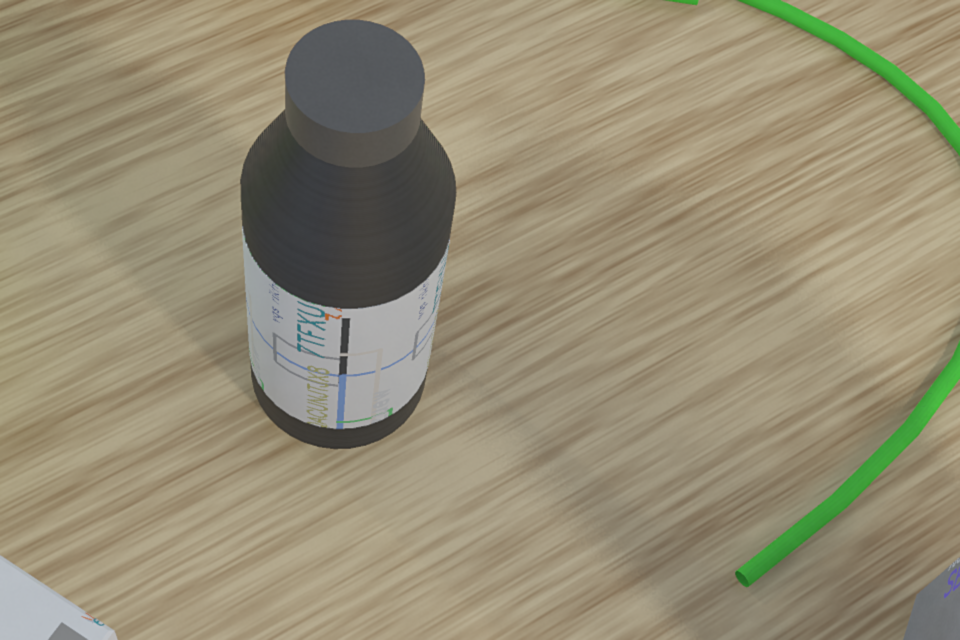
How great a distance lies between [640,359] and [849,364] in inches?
2.57

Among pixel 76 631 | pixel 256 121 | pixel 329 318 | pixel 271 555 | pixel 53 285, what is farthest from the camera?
pixel 256 121

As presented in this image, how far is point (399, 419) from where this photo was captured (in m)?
0.441

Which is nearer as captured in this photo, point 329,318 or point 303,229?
point 303,229

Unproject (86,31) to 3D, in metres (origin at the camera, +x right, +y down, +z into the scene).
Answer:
(-0.128, -0.094, 0.501)

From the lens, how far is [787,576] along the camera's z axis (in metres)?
0.438

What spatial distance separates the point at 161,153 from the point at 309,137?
0.549 feet

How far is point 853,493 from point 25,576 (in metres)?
0.235

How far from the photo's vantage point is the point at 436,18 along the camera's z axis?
51.9 centimetres

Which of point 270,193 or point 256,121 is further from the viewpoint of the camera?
point 256,121

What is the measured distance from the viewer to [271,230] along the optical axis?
354 mm

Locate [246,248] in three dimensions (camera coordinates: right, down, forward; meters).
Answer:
(-0.057, -0.017, 0.374)

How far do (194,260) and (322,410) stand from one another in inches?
3.03

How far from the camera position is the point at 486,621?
42.3 centimetres

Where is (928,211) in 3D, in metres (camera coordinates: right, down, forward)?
(0.147, -0.035, 0.503)

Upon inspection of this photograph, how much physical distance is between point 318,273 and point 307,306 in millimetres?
17

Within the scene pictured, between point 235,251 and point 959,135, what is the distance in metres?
0.242

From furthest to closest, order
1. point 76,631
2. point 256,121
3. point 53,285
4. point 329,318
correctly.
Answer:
point 256,121 → point 53,285 → point 329,318 → point 76,631

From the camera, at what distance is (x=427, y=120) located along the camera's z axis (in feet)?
1.637

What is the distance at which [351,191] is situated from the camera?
13.38 inches

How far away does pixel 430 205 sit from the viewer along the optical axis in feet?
1.166

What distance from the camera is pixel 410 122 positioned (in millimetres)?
329

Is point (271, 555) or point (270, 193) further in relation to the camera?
point (271, 555)
